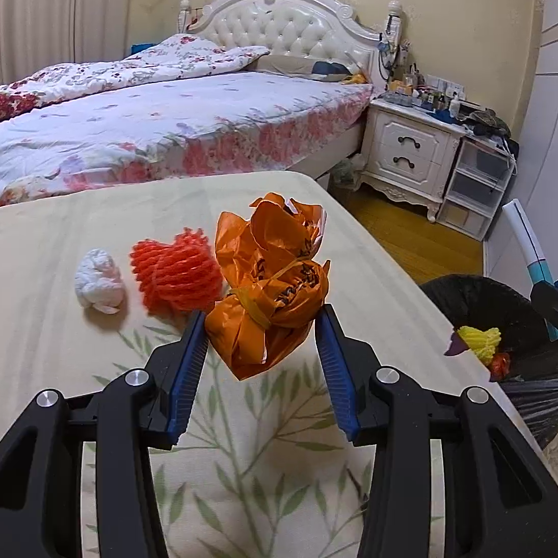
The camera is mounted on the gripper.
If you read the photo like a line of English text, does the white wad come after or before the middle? Before.
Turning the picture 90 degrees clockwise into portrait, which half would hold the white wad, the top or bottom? Top.
